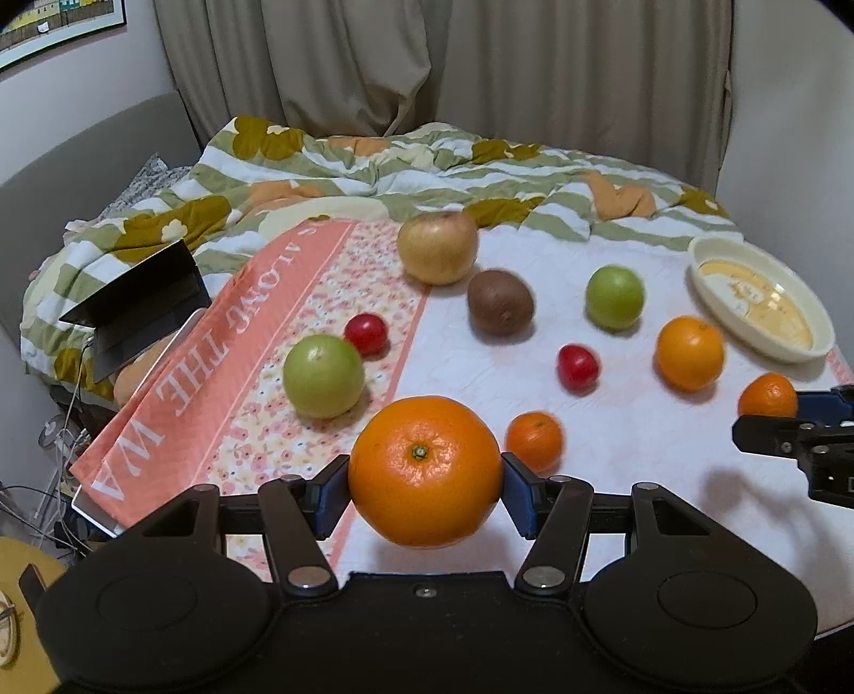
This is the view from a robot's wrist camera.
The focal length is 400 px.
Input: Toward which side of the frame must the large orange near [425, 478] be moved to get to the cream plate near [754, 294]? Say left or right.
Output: right
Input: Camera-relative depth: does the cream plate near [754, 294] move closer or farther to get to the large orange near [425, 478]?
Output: closer
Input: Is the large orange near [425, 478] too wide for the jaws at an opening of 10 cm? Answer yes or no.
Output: no
